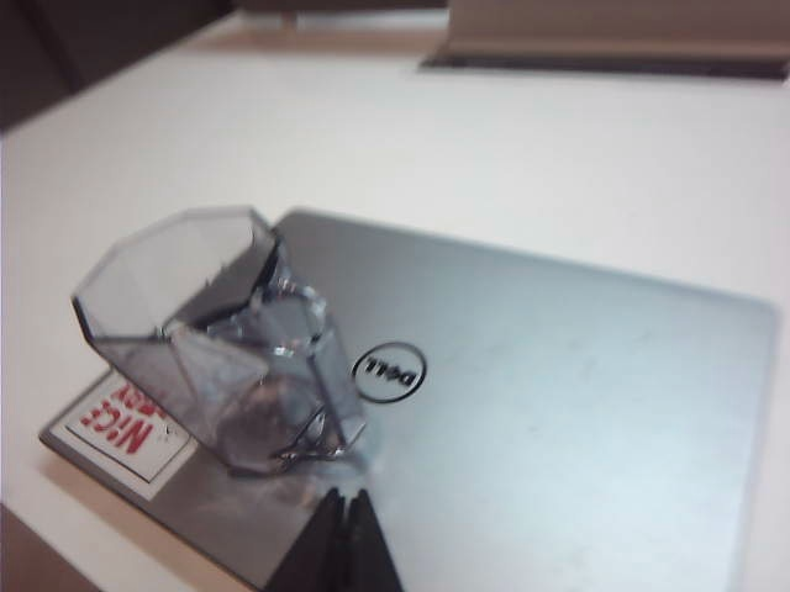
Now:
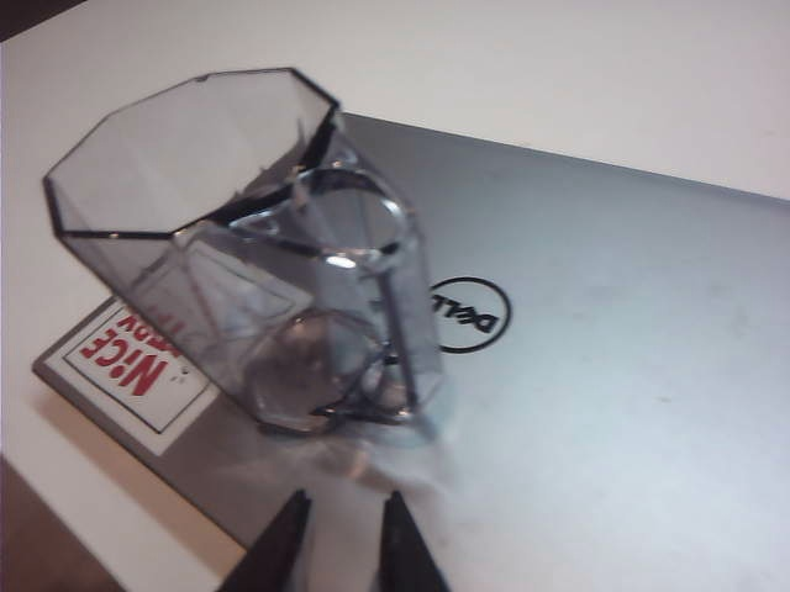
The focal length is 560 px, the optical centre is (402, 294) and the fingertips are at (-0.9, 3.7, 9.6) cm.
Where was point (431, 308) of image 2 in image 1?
[364, 370]
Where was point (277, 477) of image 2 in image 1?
[244, 510]
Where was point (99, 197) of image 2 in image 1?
[111, 308]
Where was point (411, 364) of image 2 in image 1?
[336, 415]
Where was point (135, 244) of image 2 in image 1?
[138, 344]
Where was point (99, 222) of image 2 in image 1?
[111, 328]
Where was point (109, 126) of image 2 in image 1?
[120, 261]
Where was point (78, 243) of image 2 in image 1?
[100, 344]
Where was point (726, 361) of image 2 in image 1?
[576, 399]
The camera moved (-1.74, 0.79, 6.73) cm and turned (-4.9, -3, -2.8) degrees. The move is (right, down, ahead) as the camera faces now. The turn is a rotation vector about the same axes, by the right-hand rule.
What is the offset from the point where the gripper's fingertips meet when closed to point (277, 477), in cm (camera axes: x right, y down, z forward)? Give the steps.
Match in image 1: (244, 510)
Lens distortion: small
Corrected for the turn = (244, 510) rotated by (4.9, 3, 2.8) degrees = (270, 447)
Shift in y = 447 - 477 = -30 px
Pixels from centre = 447 - 294 = 153 px
Depth = (focal length * move down - pixels from centre * move ahead) / shift = (560 * 0.79 - 153 * 6.73) / (-30) = (442.4 - 1029.69) / (-30) = -587.29 / (-30) = 19.6 cm
Right of the camera = (x - centre x) * depth / focal length = (277 - 402) * 19.6 / 560 = -4.4 cm
Down from the camera = (y - centre y) * depth / focal length = (477 - 294) * 19.6 / 560 = 6.4 cm
From the fingertips = (right, down, depth) - fingertips = (-4.4, 6.4, 19.6) - (-0.9, 3.7, 9.6) = (-3.5, 2.7, 10.0) cm
Between the fingers? no
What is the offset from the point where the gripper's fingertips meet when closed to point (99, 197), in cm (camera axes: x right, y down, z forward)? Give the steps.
Match in image 1: (111, 308)
Lens distortion: small
Corrected for the turn = (111, 308) rotated by (4.9, 3, 2.8) degrees = (147, 247)
Shift in y = 247 - 197 = 50 px
Pixels from centre = 247 - 294 = -47 px
Depth = (focal length * move down - pixels from centre * move ahead) / shift = (560 * 0.79 - (-47) * 6.73) / 50 = (442.4 - (-316.31)) / 50 = 758.71 / 50 = 15.2 cm
Right of the camera = (x - centre x) * depth / focal length = (99 - 402) * 15.2 / 560 = -8.2 cm
Down from the camera = (y - centre y) * depth / focal length = (197 - 294) * 15.2 / 560 = -2.6 cm
From the fingertips = (right, down, depth) - fingertips = (-8.2, -2.6, 15.2) - (-0.9, 3.7, 9.6) = (-7.3, -6.3, 5.6) cm
Between the fingers? no
